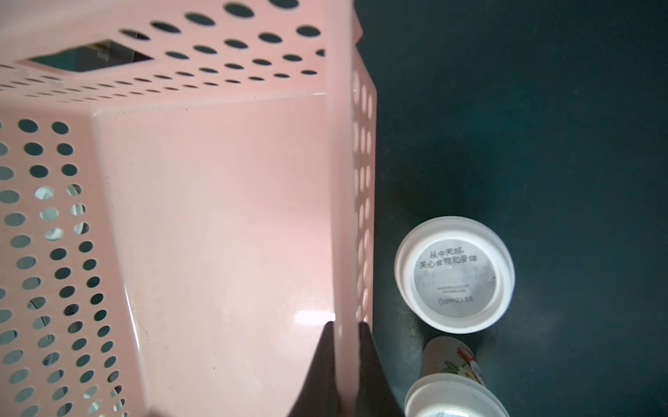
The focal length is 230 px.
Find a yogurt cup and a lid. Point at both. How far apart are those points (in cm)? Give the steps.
Yogurt cup: at (453, 262), depth ≈ 15.3 cm
Lid: at (444, 394), depth ≈ 15.9 cm
Offset in the image plane ≈ 8.5 cm
Depth offset = 15.9 - 15.3 = 0.6 cm
Distance = sqrt(offset in the image plane^2 + depth offset^2) = sqrt(8.5^2 + 0.6^2) = 8.5 cm
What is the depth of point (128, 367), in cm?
21.8
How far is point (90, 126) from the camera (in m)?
0.183
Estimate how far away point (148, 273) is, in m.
0.202
